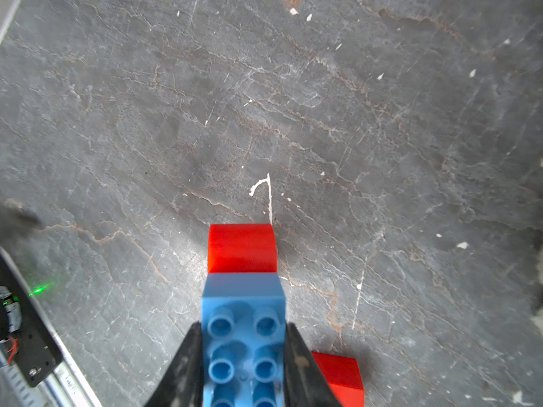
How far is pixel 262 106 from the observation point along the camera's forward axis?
0.198m

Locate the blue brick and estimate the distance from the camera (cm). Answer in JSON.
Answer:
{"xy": [244, 299], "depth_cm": 7.9}

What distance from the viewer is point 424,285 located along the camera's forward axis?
19.0 centimetres

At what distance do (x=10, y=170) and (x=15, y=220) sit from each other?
0.061m

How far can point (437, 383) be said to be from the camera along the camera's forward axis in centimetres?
19.5

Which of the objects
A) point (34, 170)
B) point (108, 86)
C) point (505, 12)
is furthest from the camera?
point (34, 170)

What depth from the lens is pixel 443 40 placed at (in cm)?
17.4

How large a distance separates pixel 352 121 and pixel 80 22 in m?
0.293

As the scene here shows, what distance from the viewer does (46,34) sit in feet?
0.753

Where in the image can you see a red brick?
[241,248]

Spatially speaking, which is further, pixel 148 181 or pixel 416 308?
pixel 148 181

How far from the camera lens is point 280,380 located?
0.083 metres

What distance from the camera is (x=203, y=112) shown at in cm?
20.7

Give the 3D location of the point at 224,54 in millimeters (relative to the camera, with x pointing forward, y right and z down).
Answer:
(199, -43, -124)

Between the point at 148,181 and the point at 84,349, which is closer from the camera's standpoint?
the point at 148,181

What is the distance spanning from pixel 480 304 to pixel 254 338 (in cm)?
19.1

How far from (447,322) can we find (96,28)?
406 millimetres

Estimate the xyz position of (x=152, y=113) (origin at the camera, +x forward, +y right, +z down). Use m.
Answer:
(0.215, -0.119, -0.083)

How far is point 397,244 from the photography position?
0.191 metres
